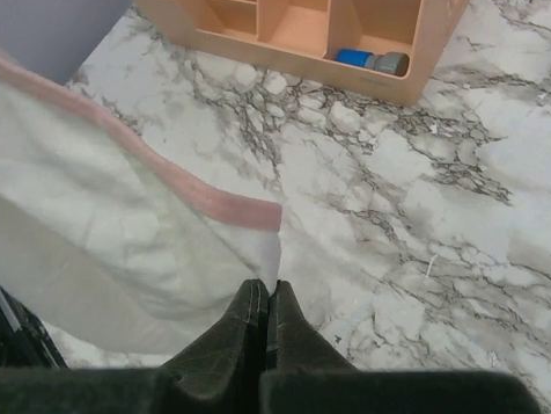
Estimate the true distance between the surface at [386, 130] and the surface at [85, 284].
11.8 inches

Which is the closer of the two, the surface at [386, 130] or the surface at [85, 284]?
The surface at [85, 284] is closest.

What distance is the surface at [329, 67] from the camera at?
16.4 inches from the camera.

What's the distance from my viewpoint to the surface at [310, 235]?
The depth is 15.7 inches.

